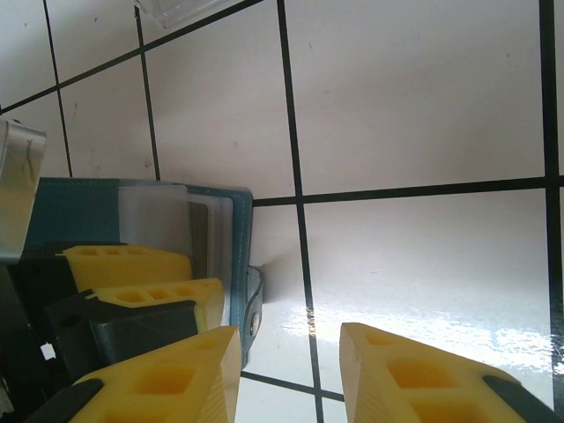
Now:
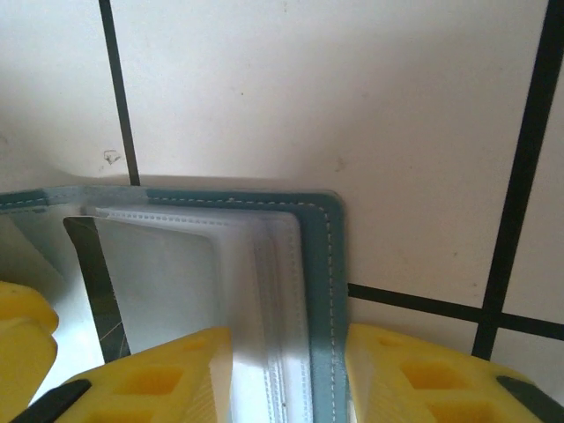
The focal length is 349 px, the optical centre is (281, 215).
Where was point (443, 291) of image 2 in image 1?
[280, 192]
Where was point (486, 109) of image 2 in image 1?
[276, 110]
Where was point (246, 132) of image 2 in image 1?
[200, 139]
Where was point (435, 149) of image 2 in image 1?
[264, 129]
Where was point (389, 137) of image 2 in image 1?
[249, 128]
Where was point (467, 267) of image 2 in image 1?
[286, 177]
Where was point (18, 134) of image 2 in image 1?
[106, 164]
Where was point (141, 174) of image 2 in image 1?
[160, 169]
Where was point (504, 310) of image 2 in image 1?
[303, 194]
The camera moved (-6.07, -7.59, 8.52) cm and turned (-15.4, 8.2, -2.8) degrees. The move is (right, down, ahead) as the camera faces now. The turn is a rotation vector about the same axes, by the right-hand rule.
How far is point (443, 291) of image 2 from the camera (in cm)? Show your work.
Match in image 1: (280, 192)
Lens distortion: small
Corrected for the turn = (280, 192) rotated by (15.4, -8.2, 2.8) degrees = (232, 91)
Shift in x = 232 − 443 = -211 px
Pixels from centre = 232 − 281 = -49 px
Depth = (focal length × move right − pixels from centre × move ahead) / shift = (349 × (-6.07) − (-49) × 8.52) / (-211) = (-2118.43 − (-417.48)) / (-211) = -1700.95 / (-211) = 8.1 cm
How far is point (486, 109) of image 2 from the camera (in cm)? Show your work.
Match in image 1: (276, 110)
Lens distortion: small
Corrected for the turn = (276, 110) rotated by (15.4, -8.2, 2.8) degrees = (230, -8)
Shift in x = 230 − 486 = -256 px
Pixels from centre = 230 − 281 = -51 px
Depth = (focal length × move right − pixels from centre × move ahead) / shift = (349 × (-6.07) − (-51) × 8.52) / (-256) = (-2118.43 − (-434.52)) / (-256) = -1683.91 / (-256) = 6.6 cm
